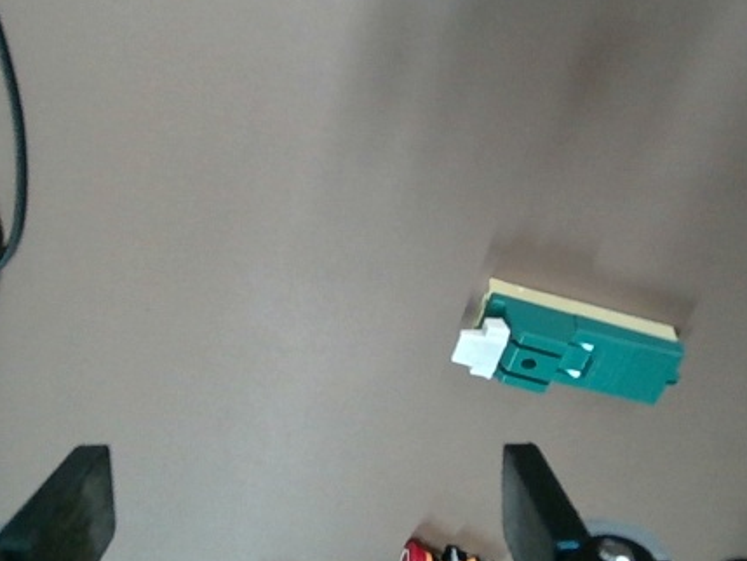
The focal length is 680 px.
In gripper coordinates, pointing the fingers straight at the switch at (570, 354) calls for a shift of 14.5 cm to the right and 4.7 cm down.
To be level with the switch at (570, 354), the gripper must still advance 23.2 cm.
